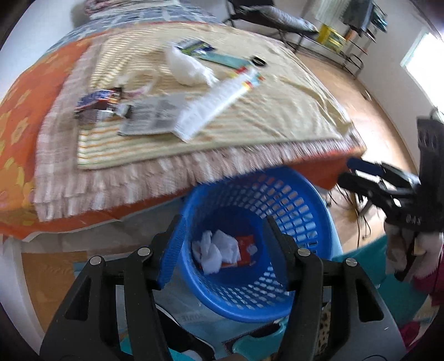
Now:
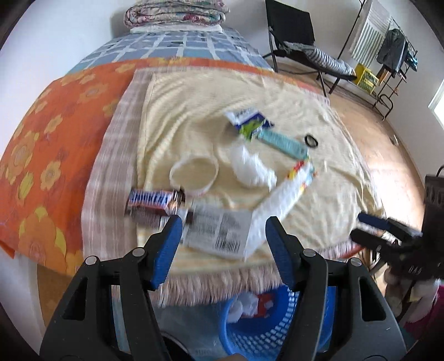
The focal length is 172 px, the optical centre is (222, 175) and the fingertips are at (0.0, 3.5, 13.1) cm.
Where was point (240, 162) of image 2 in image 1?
[174, 58]
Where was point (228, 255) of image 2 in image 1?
[163, 133]
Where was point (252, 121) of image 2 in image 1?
[194, 47]
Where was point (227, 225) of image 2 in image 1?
[162, 109]
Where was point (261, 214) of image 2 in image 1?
[200, 100]
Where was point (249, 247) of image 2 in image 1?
[187, 127]
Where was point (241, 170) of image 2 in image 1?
[176, 66]
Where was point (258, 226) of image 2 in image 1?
[196, 108]
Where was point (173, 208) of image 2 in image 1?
[112, 104]
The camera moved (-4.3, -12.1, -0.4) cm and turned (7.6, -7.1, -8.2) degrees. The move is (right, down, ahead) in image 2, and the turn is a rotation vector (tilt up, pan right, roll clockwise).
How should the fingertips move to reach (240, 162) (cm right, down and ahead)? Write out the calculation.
Same point in image 1: (174, 58)
Lens distortion: too large to triangulate
Estimated depth ≈ 21.3 cm
Right of the camera = (x - centre x) × depth / focal length = (240 - 222) × 21.3 / 172 = 2.2 cm
Down from the camera = (y - centre y) × depth / focal length = (162 - 175) × 21.3 / 172 = -1.6 cm
From the fingertips = (right, down, depth) - fingertips = (2.2, -1.6, 21.3) - (0.0, 3.5, 13.1) = (2.2, -5.1, 8.2) cm
If I closed now, would that point be between the fingertips? no
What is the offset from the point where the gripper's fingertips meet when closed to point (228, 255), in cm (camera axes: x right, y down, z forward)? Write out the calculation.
Same point in image 1: (163, 133)
Lens distortion: too large to triangulate
Estimated depth ≈ 18.7 cm
Right of the camera ≈ 0.7 cm
Down from the camera ≈ 9.4 cm
From the fingertips = (right, down, depth) - fingertips = (0.7, 9.4, 18.7) - (0.0, 3.5, 13.1) = (0.7, 5.9, 5.6) cm
If I closed now, would that point be between the fingertips? no
